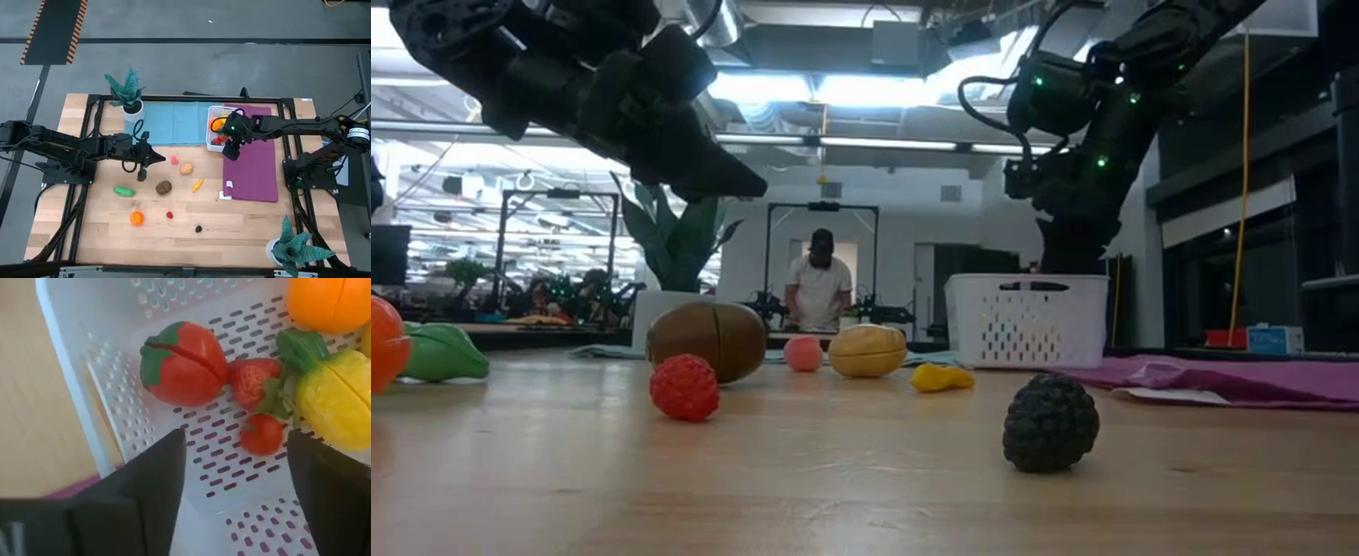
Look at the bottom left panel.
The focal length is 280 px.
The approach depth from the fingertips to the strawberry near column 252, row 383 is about 4.6 cm.
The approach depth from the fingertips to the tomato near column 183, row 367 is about 3.5 cm.
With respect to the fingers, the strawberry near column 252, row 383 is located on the right.
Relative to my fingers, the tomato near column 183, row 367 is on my left.
